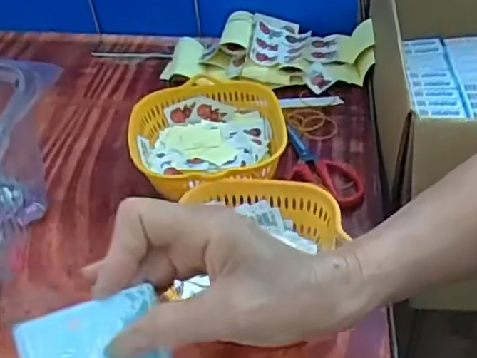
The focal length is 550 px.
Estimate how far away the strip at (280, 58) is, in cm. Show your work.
Edges: (174, 47), (374, 61)
Actual size: about 25.4 cm
Apparent size = sqrt((374 - 174)^2 + (61 - 47)^2) = 200 px
Distance from the camera = focal length * actual size / apparent size = 550 * 25.4 / 200 = 69.8 cm
